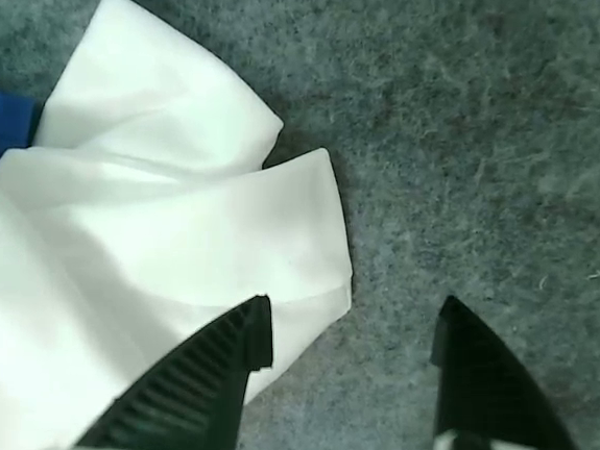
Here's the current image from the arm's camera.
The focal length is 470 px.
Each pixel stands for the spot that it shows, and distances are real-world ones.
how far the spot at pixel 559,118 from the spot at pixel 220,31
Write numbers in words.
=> four inches
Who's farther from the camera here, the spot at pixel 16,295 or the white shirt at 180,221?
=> the white shirt at 180,221
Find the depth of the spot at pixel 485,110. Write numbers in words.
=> six inches
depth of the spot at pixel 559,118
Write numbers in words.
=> six inches
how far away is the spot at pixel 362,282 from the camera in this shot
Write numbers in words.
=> seven inches
